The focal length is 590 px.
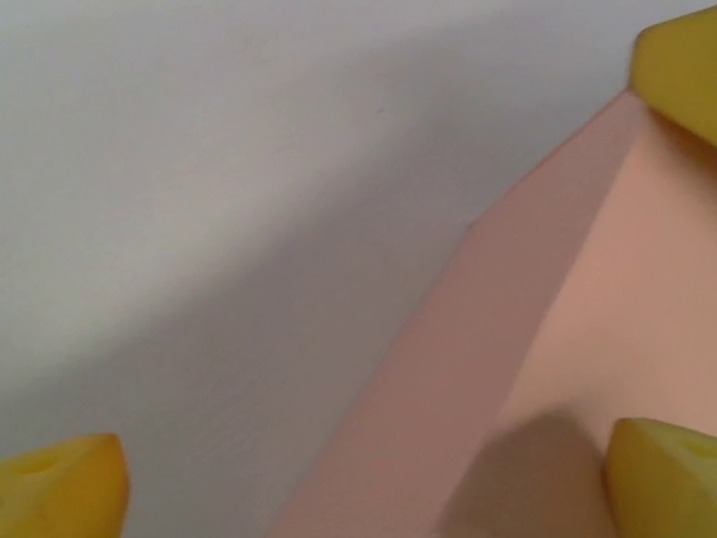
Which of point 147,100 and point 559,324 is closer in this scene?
point 559,324

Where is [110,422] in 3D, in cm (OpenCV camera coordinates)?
(-6.6, 4.1, 15.7)

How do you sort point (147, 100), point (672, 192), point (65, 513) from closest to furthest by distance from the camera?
point (65, 513), point (672, 192), point (147, 100)

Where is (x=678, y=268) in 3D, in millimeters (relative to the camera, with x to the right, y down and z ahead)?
(65, 0, 121)

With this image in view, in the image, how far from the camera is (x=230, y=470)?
16.5 centimetres

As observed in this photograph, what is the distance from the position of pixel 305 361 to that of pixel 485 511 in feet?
0.34

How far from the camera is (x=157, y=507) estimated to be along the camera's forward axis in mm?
155

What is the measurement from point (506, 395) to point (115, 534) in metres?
0.07

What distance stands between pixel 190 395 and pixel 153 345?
0.02 metres

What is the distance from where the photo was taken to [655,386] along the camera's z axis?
0.357 feet

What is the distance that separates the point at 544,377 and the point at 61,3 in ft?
0.63

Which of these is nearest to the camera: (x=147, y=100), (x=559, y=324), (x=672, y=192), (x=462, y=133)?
(x=559, y=324)

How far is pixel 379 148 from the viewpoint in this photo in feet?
0.74

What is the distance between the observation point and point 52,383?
0.15 m

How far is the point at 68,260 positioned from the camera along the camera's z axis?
16.6 cm

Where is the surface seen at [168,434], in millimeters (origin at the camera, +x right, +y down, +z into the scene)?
(-52, 45, 162)

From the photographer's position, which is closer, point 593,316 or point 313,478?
point 593,316

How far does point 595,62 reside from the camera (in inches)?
12.02

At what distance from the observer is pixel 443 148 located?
9.44 inches

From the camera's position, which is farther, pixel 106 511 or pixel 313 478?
pixel 313 478

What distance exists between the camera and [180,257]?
18.0 cm

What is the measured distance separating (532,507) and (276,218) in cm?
13.1

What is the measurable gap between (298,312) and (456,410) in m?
0.09
